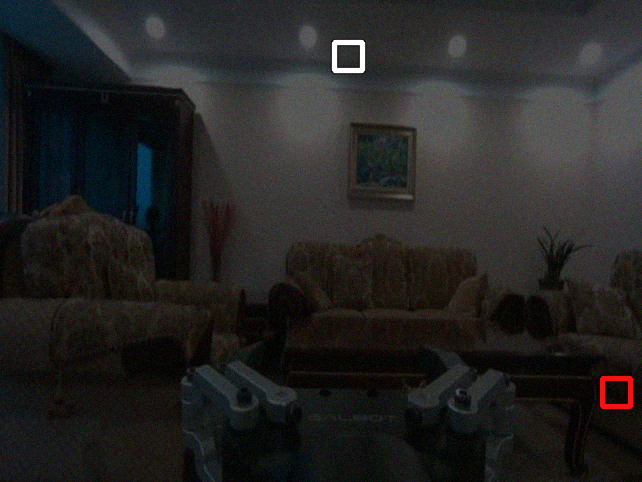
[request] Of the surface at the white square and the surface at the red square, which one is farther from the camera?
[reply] surface at the white square
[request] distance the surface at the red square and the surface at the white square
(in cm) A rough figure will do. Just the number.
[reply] 319
